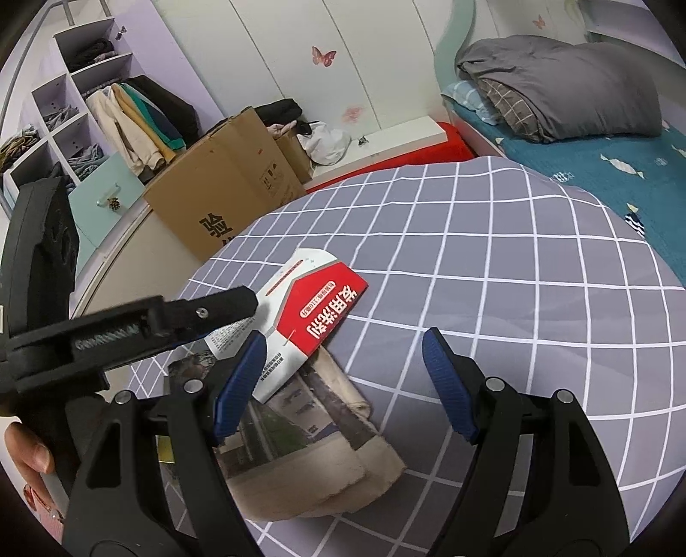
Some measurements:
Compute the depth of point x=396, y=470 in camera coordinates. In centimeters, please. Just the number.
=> 9.7
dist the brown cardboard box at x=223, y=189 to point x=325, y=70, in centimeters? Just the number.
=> 85.5
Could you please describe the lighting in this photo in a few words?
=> Fairly bright, even indoor lighting.
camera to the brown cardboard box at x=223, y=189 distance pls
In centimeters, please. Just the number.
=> 78.2
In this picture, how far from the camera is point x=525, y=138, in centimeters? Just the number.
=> 65.3
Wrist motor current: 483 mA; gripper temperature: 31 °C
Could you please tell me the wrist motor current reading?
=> The wrist motor current is 483 mA.
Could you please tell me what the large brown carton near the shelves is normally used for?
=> It is normally used for packing, storing or shipping goods.
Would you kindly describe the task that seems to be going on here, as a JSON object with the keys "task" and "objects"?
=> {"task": "picking up or placing items on a grid-patterned surface", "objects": ["red and white box", "folded newspaper-like item"]}
